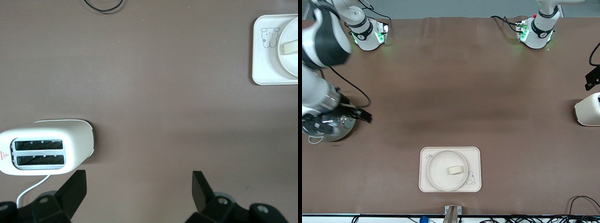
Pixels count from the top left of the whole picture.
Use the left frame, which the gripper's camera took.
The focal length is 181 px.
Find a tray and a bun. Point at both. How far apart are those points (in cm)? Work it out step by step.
Tray: at (265, 60), depth ≈ 58.8 cm
Bun: at (288, 45), depth ≈ 57.9 cm
Difference across the image ≈ 8.3 cm
Depth difference = 58.8 - 57.9 = 0.9 cm
Total distance = sqrt(difference across the image^2 + depth difference^2) = sqrt(8.3^2 + 0.9^2) = 8.3 cm
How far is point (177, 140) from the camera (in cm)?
62.6
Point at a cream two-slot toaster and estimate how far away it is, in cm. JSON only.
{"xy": [46, 146], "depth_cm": 52.1}
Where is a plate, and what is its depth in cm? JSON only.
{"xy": [289, 58], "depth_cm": 58.7}
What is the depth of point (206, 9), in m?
0.581
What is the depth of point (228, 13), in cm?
58.1
